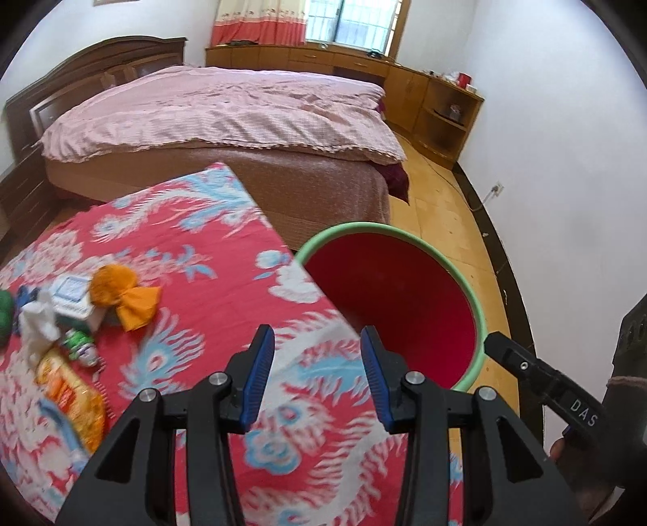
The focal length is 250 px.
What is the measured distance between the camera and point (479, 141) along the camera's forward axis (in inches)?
59.17

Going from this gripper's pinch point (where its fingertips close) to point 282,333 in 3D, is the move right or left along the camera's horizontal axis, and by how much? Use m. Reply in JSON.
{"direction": "left", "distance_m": 0.030}

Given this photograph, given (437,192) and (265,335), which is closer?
(265,335)

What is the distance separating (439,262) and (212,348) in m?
0.296

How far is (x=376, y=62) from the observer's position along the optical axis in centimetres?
197.5

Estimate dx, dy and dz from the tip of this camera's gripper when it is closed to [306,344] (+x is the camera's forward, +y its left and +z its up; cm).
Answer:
(5.5, 1.1, -2.5)

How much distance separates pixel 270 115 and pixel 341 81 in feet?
3.965

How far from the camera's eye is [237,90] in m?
0.985

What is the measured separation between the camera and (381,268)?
1.206 feet

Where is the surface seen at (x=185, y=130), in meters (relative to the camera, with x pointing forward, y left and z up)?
(0.620, 0.435, 0.441)

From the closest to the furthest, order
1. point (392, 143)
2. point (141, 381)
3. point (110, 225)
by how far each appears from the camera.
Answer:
point (141, 381), point (110, 225), point (392, 143)

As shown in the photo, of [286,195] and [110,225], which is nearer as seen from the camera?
[110,225]

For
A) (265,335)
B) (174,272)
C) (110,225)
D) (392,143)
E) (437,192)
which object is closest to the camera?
(265,335)

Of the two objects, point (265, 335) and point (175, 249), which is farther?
point (175, 249)

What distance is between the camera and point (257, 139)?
2.009 feet

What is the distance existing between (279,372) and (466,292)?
253 millimetres

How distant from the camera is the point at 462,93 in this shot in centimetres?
159.2

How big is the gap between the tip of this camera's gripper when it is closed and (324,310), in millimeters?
78

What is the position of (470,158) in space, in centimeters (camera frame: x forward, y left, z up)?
(166.1, -124.8, 91.0)

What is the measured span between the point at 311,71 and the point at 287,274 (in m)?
2.955

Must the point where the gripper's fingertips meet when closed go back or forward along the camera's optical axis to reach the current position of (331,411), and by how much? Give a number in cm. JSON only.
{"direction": "forward", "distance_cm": 2.3}

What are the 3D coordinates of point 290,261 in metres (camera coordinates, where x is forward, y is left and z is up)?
(0.240, 0.029, 0.006)

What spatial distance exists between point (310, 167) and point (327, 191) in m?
0.080

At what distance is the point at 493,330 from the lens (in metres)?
0.897

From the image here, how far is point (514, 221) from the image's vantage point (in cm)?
105.0

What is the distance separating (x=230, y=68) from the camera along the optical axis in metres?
2.191

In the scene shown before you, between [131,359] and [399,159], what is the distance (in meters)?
0.705
